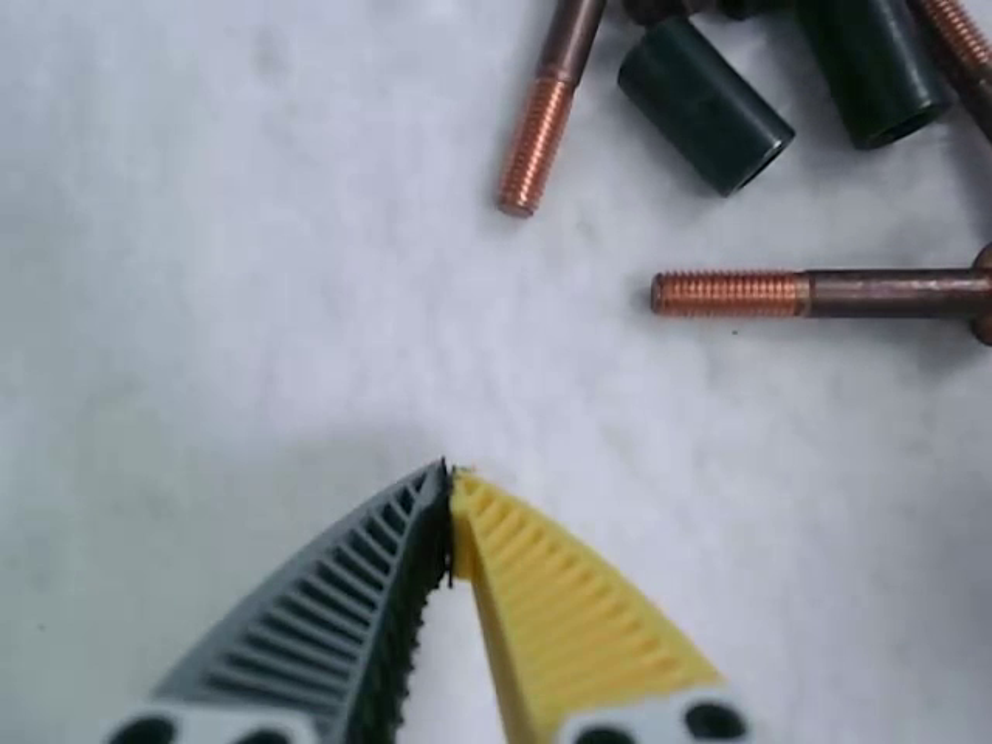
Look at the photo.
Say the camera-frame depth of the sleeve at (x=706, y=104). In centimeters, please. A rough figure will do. 13 centimeters
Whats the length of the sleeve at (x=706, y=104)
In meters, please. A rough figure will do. 0.03 meters
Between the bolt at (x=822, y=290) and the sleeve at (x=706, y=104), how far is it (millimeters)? 40 millimeters
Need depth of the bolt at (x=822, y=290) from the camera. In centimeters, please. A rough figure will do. 13 centimeters
